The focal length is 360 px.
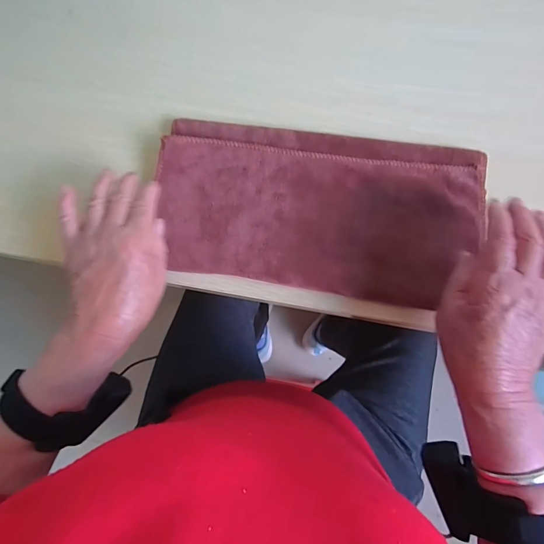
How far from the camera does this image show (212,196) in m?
0.365

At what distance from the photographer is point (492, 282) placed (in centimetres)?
25.6

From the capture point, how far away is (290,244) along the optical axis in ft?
1.120

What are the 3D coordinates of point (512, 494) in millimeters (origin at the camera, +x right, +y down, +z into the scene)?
(164, 151, 242)

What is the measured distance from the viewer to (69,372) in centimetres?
27.2

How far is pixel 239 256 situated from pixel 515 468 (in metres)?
0.266

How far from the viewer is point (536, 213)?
0.976 feet

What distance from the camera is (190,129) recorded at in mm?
386

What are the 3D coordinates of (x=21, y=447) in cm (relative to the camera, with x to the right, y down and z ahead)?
(-19.3, 13.5, 27.4)

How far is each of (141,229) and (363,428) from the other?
1.312 ft

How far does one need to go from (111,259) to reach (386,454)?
42.9 centimetres

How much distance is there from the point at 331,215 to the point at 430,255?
0.321 ft

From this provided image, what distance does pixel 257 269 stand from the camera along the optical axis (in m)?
0.336

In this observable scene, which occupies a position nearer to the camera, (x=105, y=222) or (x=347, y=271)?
(x=105, y=222)

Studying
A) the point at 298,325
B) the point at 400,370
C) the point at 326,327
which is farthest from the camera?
the point at 298,325

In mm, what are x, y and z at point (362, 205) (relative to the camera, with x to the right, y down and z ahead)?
(88, -64, 346)

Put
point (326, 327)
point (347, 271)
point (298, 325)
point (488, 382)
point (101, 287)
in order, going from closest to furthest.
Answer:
1. point (488, 382)
2. point (101, 287)
3. point (347, 271)
4. point (326, 327)
5. point (298, 325)

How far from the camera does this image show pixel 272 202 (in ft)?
1.173

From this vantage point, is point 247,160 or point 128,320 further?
point 247,160

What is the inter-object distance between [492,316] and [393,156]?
0.631 ft

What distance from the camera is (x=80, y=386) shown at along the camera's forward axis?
0.280m

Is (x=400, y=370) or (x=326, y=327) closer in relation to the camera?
(x=400, y=370)

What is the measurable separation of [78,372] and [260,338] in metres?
0.706
